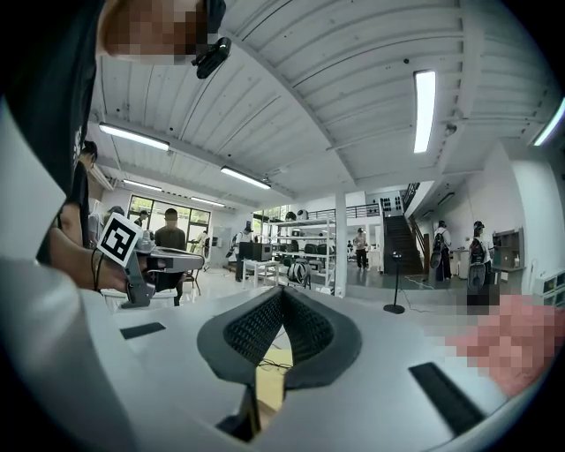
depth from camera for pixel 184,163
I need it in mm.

~2686 millimetres

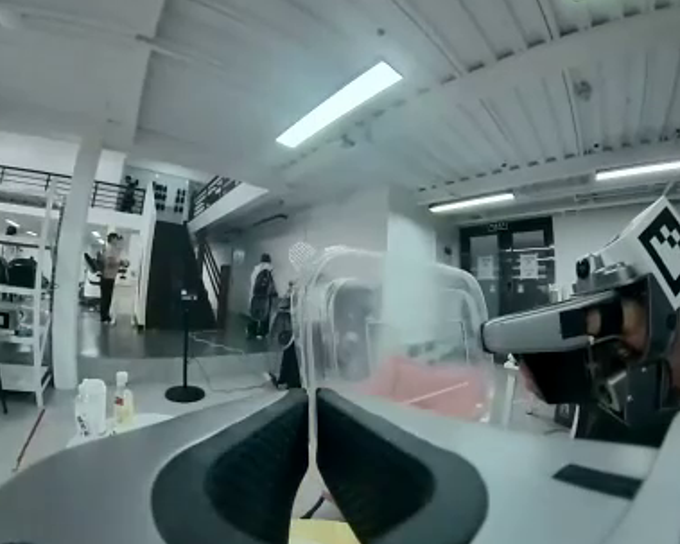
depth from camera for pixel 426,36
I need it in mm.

~1438 millimetres

